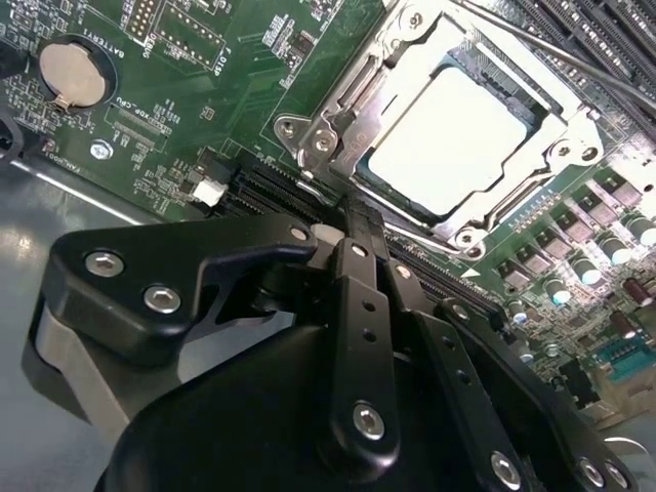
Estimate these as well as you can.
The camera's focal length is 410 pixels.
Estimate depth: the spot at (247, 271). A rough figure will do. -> 0.10 m
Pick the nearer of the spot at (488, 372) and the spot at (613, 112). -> the spot at (488, 372)
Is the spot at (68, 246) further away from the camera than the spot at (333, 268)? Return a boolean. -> false
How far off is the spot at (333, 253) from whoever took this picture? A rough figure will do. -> 0.12 m
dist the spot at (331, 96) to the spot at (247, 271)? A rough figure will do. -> 0.07 m
